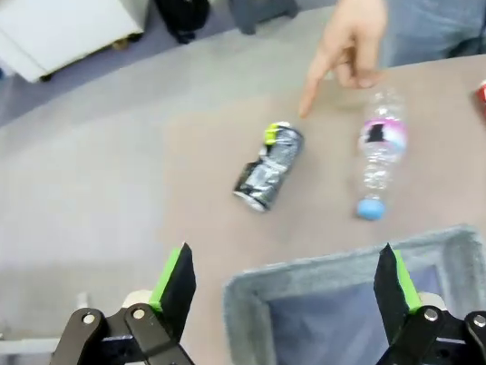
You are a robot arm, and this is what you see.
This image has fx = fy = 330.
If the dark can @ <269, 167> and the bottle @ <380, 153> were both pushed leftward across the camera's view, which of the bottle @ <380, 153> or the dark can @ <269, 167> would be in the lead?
the dark can
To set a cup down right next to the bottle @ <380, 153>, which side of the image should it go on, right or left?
right
